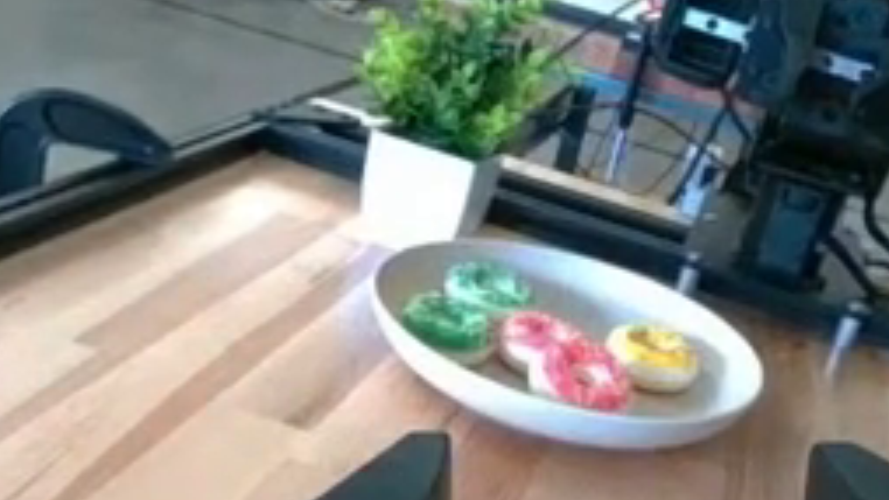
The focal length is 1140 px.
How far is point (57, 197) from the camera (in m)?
0.60
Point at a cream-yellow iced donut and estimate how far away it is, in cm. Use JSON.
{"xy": [656, 354], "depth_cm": 57.6}
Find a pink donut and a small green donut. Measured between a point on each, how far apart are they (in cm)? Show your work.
Pink donut: at (579, 375), depth ≈ 52.3 cm
Small green donut: at (446, 323), depth ≈ 54.5 cm
Offset in the image plane ≈ 6.7 cm
Depth offset = 54.5 - 52.3 = 2.2 cm
Straight-line distance = √(offset in the image plane² + depth offset²) = √(6.7² + 2.2²) = 7.1 cm
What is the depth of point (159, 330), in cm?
52.1
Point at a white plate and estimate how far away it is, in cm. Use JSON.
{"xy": [593, 291], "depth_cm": 65.1}
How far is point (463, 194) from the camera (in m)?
0.66
